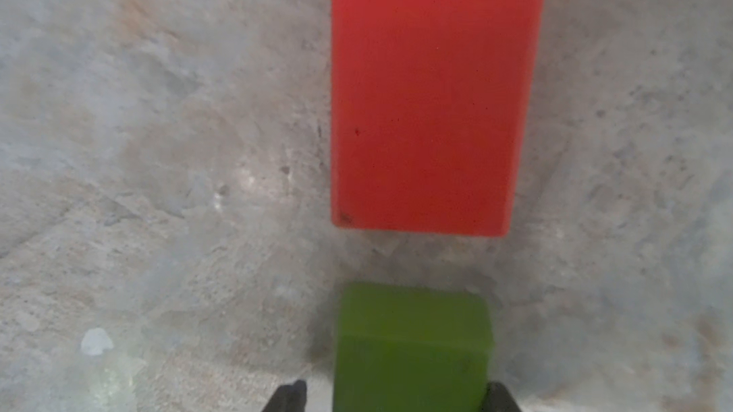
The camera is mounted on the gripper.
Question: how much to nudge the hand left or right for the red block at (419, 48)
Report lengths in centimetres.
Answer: Right 0.3 cm.

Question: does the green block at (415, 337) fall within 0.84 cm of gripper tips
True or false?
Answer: False.

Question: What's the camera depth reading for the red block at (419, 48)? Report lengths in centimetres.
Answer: ~6.4 cm.

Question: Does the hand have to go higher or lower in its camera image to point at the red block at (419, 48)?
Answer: Up.

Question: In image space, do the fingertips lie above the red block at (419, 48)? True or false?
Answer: False.

